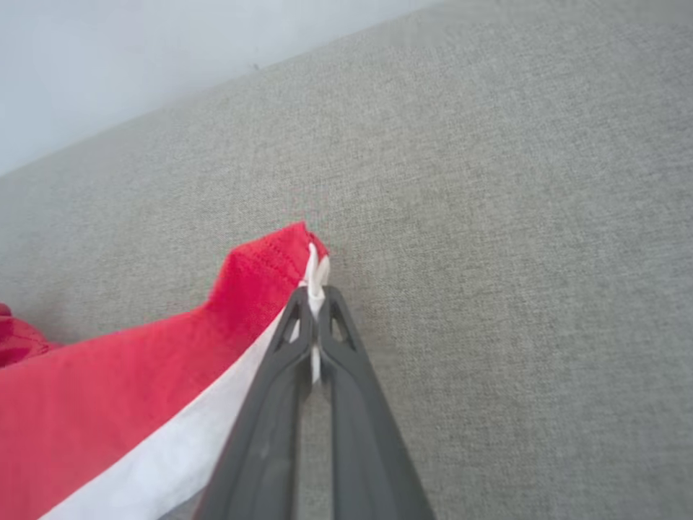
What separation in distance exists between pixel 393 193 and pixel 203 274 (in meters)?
0.102

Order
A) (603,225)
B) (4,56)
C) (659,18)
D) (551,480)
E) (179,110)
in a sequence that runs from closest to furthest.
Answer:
(551,480), (603,225), (659,18), (179,110), (4,56)

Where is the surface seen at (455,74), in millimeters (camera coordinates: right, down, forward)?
(57, -97, 187)

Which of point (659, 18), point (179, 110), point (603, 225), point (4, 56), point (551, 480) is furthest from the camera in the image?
point (4, 56)

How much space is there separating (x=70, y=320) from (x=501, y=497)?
0.740ft

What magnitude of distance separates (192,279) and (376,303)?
97mm

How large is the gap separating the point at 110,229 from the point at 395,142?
0.596 feet

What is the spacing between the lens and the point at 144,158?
0.242 meters

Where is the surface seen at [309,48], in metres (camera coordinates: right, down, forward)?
(-0.043, -0.241, 0.395)

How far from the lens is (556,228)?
5.48 inches

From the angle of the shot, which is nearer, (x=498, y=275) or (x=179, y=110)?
(x=498, y=275)

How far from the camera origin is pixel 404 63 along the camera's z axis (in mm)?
203

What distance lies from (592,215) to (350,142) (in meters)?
0.113

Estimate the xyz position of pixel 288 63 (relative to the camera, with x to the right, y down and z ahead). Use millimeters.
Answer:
(-41, -137, 243)

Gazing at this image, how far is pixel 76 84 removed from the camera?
15.97 inches

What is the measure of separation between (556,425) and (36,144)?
0.678 m

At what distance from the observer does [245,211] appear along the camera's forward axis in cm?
18.6

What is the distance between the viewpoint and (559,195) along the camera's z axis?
14.4 centimetres

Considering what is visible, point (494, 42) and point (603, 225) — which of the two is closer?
point (603, 225)

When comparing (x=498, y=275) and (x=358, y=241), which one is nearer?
(x=498, y=275)

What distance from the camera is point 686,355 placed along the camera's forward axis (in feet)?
0.372

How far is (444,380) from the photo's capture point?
12.8 centimetres

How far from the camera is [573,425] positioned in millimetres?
114
